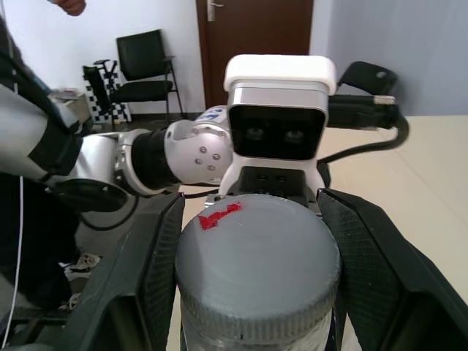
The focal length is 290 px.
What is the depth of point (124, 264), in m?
0.062
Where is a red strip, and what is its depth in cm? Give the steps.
Location: (207, 222)
Edge pixels: (200, 223), (241, 208)
Apparent size = √((241 - 200)² + (223 - 208)²) = 44 px
Real size ≈ 1.4 cm
Distance from the camera = focal length × real size / apparent size = 290 × 1.4 / 44 = 9.2 cm
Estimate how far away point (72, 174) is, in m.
0.259
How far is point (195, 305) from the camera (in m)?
0.070
